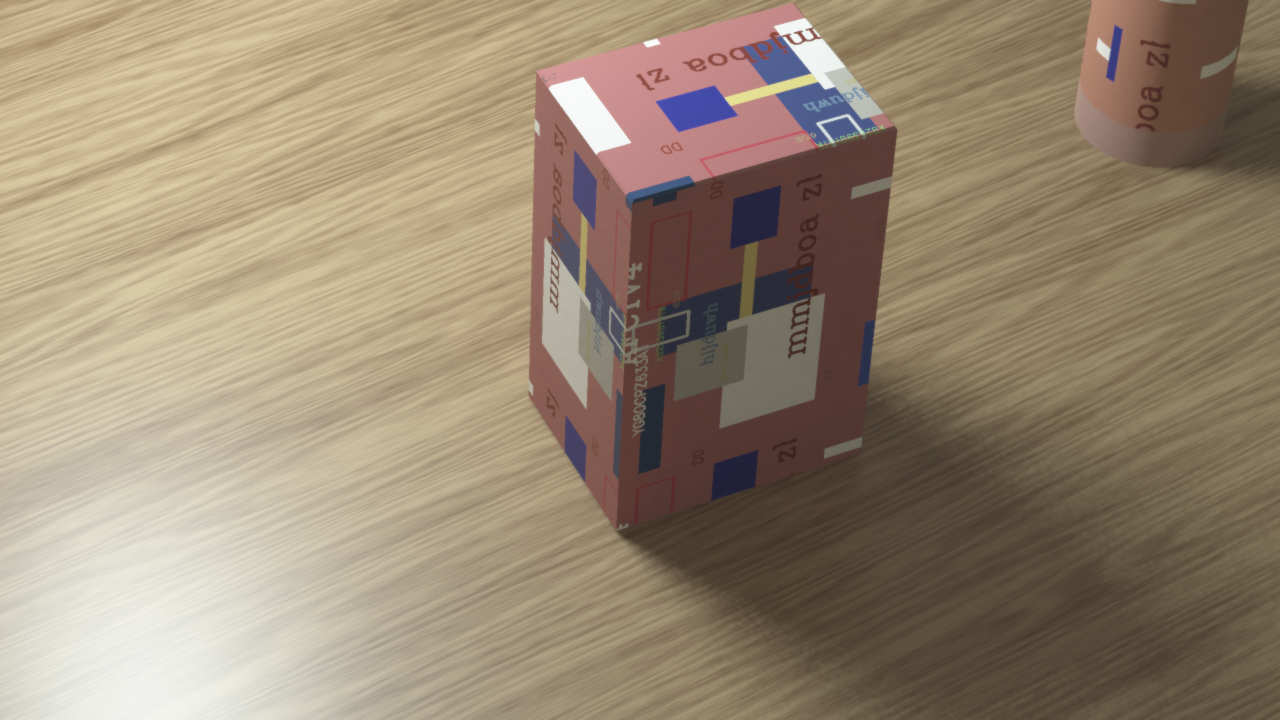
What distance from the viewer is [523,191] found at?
43.85 inches

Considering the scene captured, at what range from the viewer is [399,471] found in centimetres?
101.8

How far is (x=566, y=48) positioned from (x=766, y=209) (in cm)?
24.3

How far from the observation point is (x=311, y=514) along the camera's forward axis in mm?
1004

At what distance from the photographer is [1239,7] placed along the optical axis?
110.2 cm

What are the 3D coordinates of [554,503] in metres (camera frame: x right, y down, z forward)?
(-0.025, 0.042, 1.011)

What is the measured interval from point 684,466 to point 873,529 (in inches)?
2.34

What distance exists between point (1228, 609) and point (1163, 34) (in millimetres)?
206

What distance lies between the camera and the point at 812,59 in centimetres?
96.5

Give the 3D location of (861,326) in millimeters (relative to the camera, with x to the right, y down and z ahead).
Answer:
(64, -10, 992)

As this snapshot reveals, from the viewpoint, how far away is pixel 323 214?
1102mm

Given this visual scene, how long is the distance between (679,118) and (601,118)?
0.070 feet

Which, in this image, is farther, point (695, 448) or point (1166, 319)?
point (1166, 319)

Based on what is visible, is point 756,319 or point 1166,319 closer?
point 756,319

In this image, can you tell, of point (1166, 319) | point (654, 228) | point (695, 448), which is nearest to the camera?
point (654, 228)

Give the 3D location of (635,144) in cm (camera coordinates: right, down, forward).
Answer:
(-0.1, -5.8, 93.5)

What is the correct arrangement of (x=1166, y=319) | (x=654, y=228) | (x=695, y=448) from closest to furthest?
1. (x=654, y=228)
2. (x=695, y=448)
3. (x=1166, y=319)

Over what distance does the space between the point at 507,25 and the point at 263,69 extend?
0.086m

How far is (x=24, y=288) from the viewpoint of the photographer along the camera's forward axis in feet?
3.512

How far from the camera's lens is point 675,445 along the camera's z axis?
99.0cm

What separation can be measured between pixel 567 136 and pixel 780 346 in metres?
0.090

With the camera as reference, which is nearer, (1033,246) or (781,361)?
(781,361)

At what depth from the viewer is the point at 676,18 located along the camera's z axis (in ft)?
3.885
